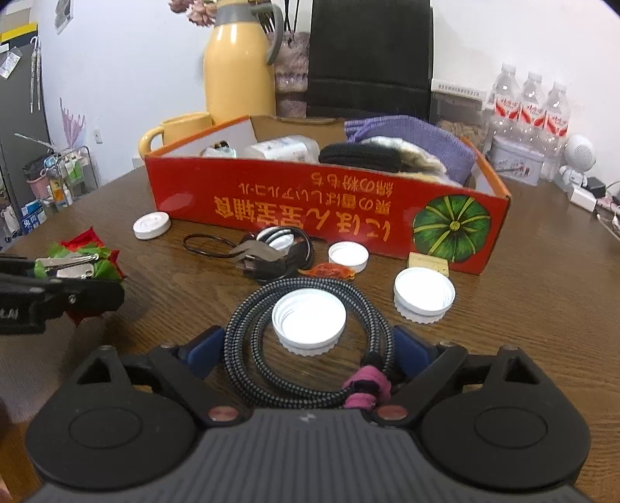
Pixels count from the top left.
### Depth reading at the spot at 173,267? Round it.
22 cm

### The spot at 81,189 and the spot at 303,247: which one is nearer to the camera?
The spot at 303,247

### From the camera's point of view, is the spot at 455,428 or the spot at 370,213 farther away?
The spot at 370,213

### Please report the distance between the lens and the spot at 115,366. Round it.
7 cm

